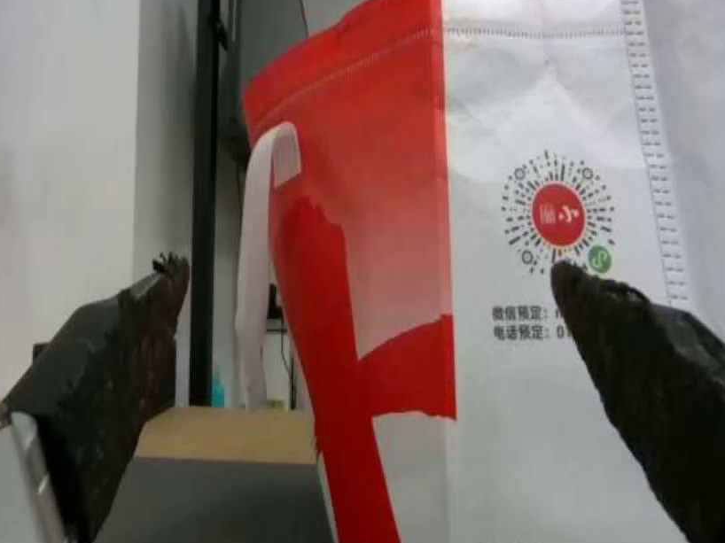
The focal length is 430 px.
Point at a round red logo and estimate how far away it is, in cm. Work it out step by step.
Position in the image: (557, 205)
Edges: (532, 214), (584, 214)
Apparent size = 584 - 532 = 52 px
Actual size: about 2.2 cm
Distance = focal length * actual size / apparent size = 430 * 2.2 / 52 = 18.2 cm
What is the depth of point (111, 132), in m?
0.875
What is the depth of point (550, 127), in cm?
19.3
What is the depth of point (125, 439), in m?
0.089
